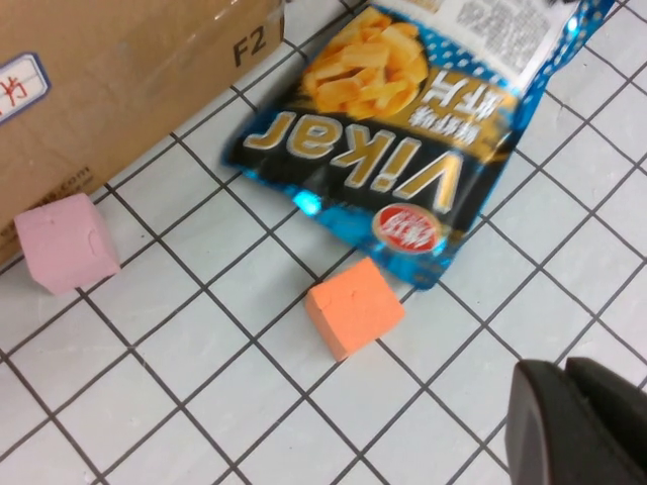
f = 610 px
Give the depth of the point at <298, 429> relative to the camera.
300 mm.

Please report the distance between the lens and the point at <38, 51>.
236 mm.

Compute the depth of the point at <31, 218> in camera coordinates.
297 mm.

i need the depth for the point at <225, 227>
338 mm.

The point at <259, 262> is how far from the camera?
331 mm.

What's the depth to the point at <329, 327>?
289 mm.

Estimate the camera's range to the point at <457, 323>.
321 mm.

